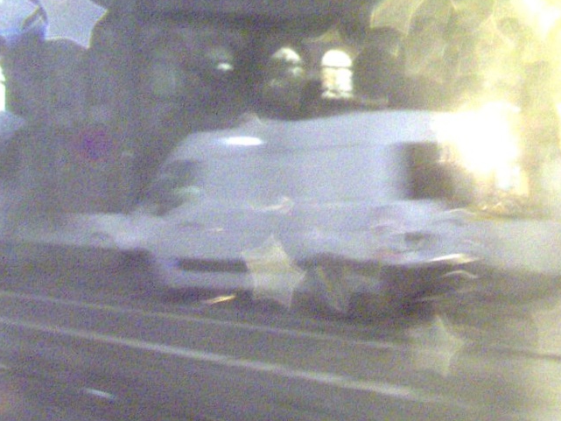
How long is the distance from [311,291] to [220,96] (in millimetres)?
17350

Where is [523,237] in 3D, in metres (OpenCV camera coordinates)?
(3.96, 0.42, 13.96)

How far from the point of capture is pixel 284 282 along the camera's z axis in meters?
11.1

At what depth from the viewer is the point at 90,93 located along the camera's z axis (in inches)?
1338

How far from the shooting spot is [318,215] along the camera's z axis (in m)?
10.6

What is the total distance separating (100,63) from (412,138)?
25.5 m

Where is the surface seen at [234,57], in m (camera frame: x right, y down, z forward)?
(-1.74, -5.69, 33.32)

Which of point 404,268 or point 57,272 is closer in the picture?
point 404,268

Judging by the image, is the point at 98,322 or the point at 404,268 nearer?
the point at 404,268

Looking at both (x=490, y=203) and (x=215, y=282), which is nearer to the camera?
(x=490, y=203)

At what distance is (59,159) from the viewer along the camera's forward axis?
35.7 metres

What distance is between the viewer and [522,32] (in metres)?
23.6

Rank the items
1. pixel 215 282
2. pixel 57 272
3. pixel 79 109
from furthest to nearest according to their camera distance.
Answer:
1. pixel 79 109
2. pixel 57 272
3. pixel 215 282

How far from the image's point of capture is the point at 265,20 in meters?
33.2

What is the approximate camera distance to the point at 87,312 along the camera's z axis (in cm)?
1246

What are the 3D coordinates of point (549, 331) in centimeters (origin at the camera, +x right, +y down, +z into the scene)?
(298, 130, 957)

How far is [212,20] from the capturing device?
32686 mm

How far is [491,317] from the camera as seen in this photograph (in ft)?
34.1

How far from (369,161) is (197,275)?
328cm

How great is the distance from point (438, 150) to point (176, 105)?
23.4 metres

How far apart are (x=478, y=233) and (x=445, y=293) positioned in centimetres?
85

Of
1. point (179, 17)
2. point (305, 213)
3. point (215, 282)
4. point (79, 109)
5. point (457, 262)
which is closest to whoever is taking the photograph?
point (457, 262)

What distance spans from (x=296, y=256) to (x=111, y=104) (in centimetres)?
2320
